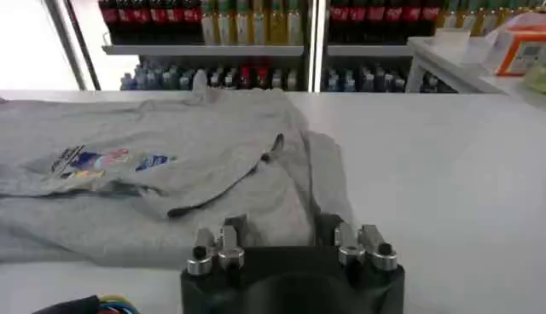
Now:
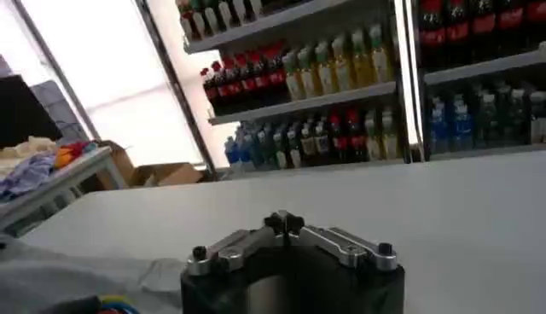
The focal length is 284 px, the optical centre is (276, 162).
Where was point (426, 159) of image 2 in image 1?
hidden
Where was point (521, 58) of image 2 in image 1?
[395, 48]
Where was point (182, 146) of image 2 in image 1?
[55, 79]
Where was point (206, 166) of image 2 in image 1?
hidden
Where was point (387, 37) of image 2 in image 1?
[303, 4]
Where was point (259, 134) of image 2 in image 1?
[164, 74]
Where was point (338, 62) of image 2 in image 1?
[256, 15]
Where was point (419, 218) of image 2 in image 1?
[327, 122]
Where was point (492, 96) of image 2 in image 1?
[372, 76]
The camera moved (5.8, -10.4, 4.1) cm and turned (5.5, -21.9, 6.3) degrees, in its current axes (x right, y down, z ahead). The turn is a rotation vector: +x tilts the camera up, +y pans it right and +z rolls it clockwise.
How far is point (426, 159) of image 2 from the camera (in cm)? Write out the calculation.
Same point in image 1: hidden, so can't triangulate
Estimated depth ≈ 108.1 cm
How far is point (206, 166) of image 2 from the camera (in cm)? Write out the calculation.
Same point in image 1: hidden, so can't triangulate
Estimated depth ≈ 244.5 cm
